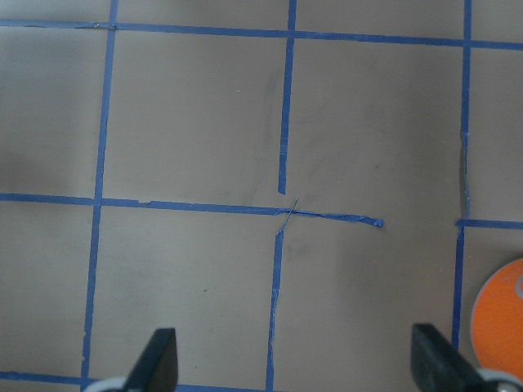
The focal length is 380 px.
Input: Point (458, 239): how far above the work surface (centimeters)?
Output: 0.0cm
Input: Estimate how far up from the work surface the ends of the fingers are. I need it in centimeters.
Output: 34.0cm
